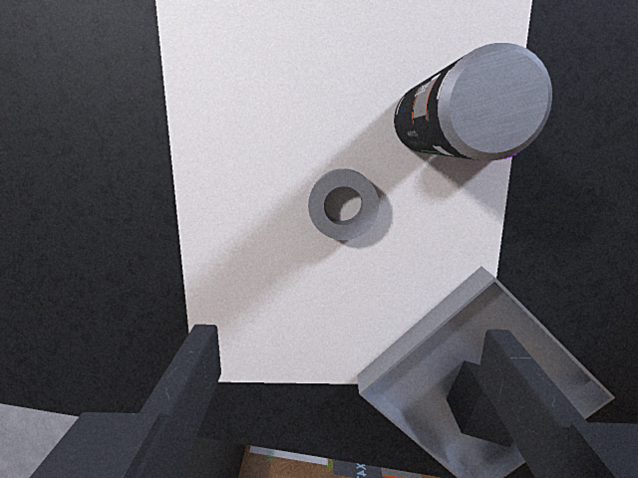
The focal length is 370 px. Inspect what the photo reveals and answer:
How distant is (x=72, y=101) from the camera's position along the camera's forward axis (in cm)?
30.8

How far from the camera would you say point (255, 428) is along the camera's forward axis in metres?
0.386

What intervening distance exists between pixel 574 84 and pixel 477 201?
11.5 cm

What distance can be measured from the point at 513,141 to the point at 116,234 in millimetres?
321

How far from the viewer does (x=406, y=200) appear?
12.58 inches

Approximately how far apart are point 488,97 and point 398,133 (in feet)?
0.408

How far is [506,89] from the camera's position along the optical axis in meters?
0.171

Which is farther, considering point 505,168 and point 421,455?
point 421,455

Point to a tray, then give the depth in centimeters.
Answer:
[442, 362], 35.5 centimeters

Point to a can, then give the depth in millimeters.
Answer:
(478,106), 173 millimeters

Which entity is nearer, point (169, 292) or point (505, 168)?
point (505, 168)

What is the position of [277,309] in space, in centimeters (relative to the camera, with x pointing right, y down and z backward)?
(-3.9, 6.6, -34.9)

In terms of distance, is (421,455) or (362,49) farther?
(421,455)

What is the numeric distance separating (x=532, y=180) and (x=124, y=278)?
373 millimetres

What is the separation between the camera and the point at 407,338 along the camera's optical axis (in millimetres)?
342

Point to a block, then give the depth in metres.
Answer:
(476, 408), 0.315 metres

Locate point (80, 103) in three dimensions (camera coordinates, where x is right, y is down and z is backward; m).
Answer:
(-0.197, -0.112, -0.308)

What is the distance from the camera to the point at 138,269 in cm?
34.4

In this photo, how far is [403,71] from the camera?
11.55 inches

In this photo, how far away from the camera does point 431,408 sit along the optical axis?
0.369 meters
